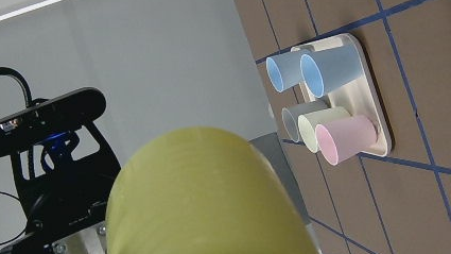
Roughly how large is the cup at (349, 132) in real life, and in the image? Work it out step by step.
True span ≈ 10.3 cm
Edge pixels: (319, 148), (371, 122)
Span in pixels = √((371 - 319)² + (148 - 122)²) = 58 px
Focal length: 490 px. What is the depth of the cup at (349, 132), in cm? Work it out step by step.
Depth = focal length · true span / span in pixels = 490 · 10.3 / 58 = 87.0 cm
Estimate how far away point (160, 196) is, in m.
0.143
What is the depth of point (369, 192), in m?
0.977
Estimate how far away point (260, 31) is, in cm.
127.6
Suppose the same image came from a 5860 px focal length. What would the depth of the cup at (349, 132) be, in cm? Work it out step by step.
Depth = focal length · true span / span in pixels = 5860 · 10.3 / 58 = 1040.7 cm
